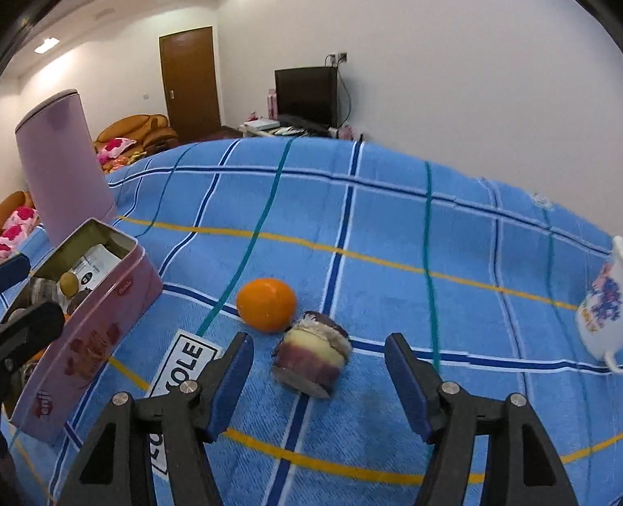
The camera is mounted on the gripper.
the surface at (159, 100) z-depth:
2.869 m
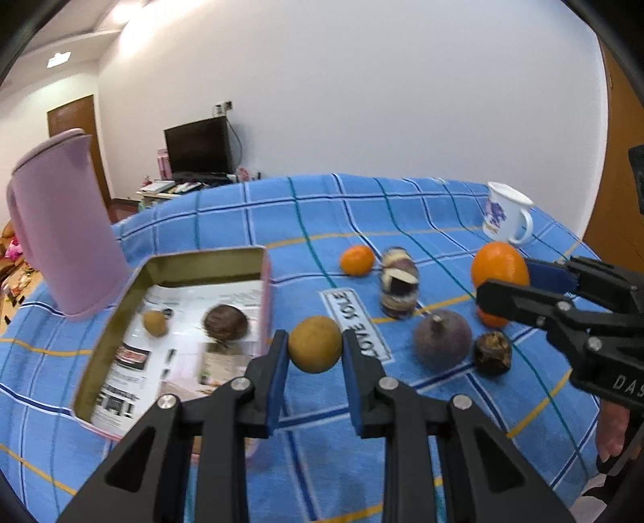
the surface at (329, 214) z-depth:
0.374 m
